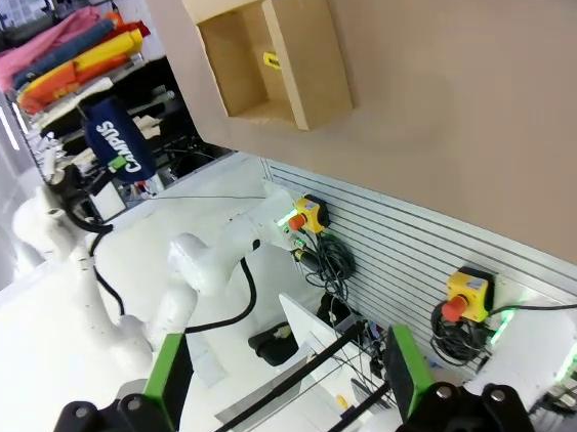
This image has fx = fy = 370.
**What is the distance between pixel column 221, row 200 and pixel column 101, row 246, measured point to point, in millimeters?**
752

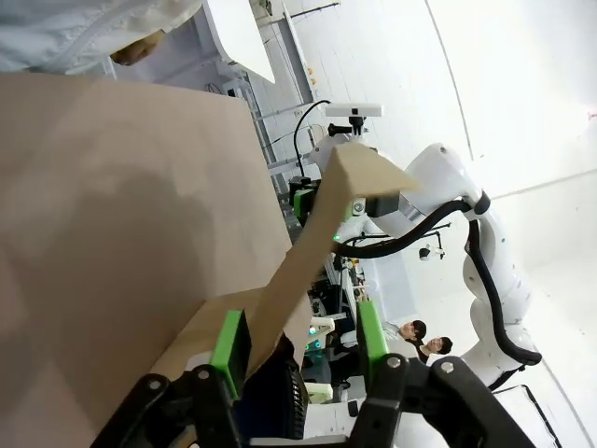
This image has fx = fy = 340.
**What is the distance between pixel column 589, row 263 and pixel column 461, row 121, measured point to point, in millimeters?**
2969

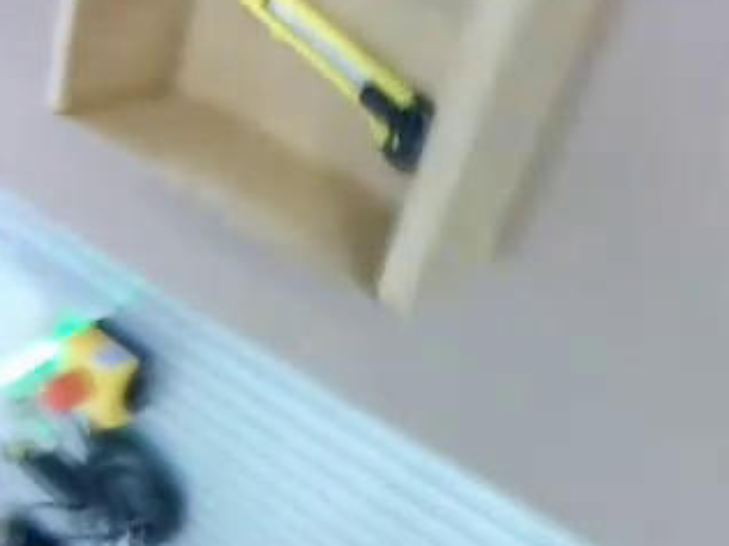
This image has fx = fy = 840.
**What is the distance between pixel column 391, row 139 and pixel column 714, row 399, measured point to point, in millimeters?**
205

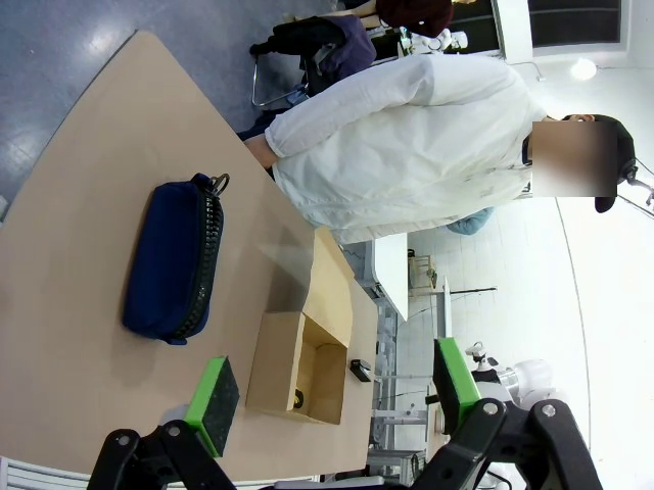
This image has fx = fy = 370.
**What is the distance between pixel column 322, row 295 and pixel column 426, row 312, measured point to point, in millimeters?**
3572

